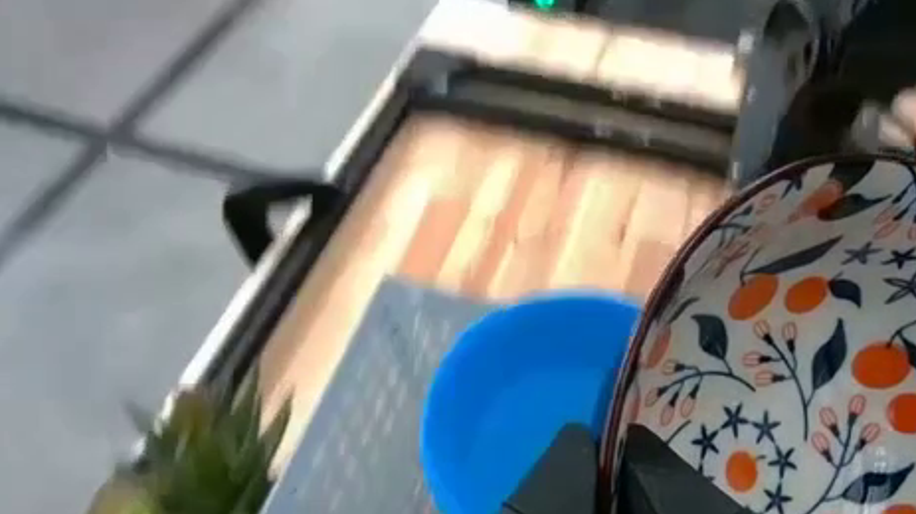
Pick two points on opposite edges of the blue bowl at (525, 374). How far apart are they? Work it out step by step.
Actual size ≈ 10.9 cm
Edges: (423, 472), (628, 303)
Size in the image = sqrt((628 - 423)^2 + (472 - 303)^2) = 266 px
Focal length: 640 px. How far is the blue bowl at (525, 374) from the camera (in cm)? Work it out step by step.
Distance from the camera = focal length * actual size / size in the image = 640 * 10.9 / 266 = 26.2 cm
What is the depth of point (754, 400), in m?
0.148
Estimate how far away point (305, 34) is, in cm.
203.3
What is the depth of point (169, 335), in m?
1.445
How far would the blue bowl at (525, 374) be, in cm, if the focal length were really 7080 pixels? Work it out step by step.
Distance from the camera = focal length * actual size / size in the image = 7080 * 10.9 / 266 = 290.1 cm
